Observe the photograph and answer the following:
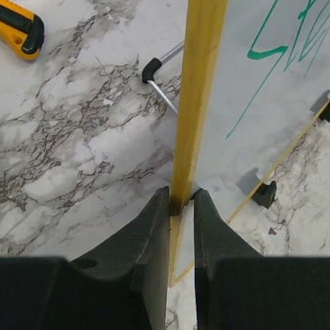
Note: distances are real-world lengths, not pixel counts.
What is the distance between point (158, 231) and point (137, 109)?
23.1 cm

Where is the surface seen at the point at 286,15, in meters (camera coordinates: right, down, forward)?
(0.037, -0.046, 0.104)

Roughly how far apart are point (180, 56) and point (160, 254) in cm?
29.9

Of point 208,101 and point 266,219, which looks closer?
point 208,101

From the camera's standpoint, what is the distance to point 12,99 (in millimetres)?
287

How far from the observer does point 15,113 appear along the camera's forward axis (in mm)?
285

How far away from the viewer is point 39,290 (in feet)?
0.114

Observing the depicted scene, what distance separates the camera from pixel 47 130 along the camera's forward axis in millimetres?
290

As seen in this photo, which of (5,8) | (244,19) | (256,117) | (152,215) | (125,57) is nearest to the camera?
(244,19)

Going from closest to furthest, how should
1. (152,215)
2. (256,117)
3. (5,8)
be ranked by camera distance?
(152,215) < (256,117) < (5,8)

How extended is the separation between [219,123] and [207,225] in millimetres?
33

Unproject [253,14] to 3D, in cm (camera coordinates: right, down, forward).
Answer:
(2.2, -3.7, 8.4)

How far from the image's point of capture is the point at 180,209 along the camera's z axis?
0.138 m

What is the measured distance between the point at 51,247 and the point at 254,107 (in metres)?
0.197

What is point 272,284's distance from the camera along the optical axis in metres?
0.033

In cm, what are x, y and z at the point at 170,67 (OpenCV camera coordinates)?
(0.6, -9.6, 34.3)

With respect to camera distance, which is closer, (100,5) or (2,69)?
(2,69)

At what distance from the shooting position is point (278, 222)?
1.121 ft

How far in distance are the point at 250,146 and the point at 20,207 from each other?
0.592 feet

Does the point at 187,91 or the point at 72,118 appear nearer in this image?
the point at 187,91

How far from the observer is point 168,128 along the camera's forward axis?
1.070 ft

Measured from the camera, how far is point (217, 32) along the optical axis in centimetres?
7.3

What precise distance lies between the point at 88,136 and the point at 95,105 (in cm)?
2.8
